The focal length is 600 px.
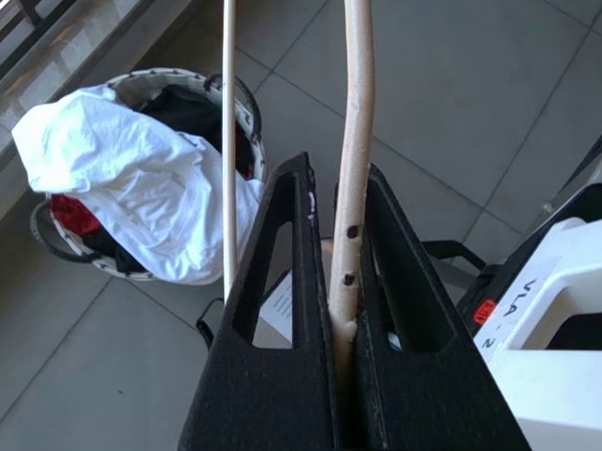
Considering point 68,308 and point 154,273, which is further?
point 68,308

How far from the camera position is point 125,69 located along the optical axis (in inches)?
49.81

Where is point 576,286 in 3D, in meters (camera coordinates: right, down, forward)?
(0.179, 0.039, 0.398)

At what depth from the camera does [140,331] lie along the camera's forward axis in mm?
1256

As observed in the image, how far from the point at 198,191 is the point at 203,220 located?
0.048 m

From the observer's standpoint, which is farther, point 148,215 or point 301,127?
point 301,127

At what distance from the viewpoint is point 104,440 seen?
3.963ft

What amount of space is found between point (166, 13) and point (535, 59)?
3.032ft

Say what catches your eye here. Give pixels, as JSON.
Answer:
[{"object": "hanger", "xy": [359, 44]}]

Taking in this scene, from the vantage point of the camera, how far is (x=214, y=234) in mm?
949

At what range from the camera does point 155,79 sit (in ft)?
3.369

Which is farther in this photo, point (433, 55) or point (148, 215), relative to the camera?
point (433, 55)

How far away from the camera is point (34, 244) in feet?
4.109

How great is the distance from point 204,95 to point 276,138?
1.198 ft

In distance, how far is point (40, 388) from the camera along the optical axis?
3.954ft

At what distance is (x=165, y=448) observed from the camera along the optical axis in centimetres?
122.2

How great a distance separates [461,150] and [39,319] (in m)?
1.025

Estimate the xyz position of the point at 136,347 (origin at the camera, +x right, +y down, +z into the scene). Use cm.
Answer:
(-34.7, 25.5, 125.0)
